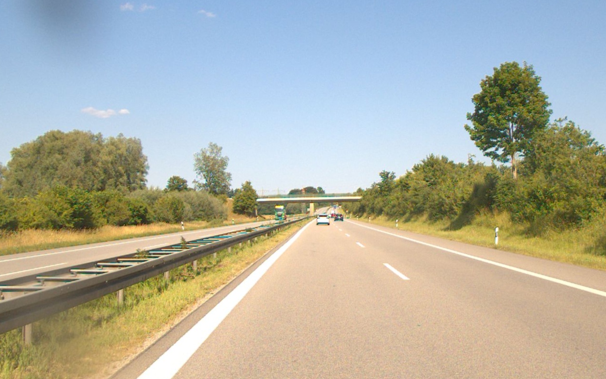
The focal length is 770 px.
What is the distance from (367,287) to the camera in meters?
16.0

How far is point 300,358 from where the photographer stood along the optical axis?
814cm

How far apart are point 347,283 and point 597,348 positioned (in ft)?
28.2

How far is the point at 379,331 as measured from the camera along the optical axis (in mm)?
10072

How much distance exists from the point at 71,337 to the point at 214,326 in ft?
6.54

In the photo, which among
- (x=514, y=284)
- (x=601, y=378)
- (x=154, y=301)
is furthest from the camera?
(x=514, y=284)

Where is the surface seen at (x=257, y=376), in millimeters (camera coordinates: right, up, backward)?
(-433, -1689, -7306)

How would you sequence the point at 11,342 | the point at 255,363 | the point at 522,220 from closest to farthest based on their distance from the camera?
the point at 255,363 < the point at 11,342 < the point at 522,220

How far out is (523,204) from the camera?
159 feet

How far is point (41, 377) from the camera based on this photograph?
277 inches

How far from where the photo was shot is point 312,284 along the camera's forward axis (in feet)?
54.7

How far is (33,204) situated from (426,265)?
52952mm

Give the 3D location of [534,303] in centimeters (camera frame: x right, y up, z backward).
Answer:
(406, -190, -1331)

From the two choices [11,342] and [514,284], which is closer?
[11,342]

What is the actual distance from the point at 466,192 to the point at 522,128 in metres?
15.4

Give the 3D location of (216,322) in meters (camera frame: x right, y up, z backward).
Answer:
(-1.20, -1.77, -10.78)

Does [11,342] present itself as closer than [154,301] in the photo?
Yes

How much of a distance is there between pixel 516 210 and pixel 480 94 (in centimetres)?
881

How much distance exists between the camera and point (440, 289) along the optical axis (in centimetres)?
1564

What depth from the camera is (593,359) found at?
803cm

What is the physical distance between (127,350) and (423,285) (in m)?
8.97

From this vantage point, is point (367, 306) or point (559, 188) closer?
point (367, 306)

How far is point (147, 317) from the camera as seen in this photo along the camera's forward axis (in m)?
10.9
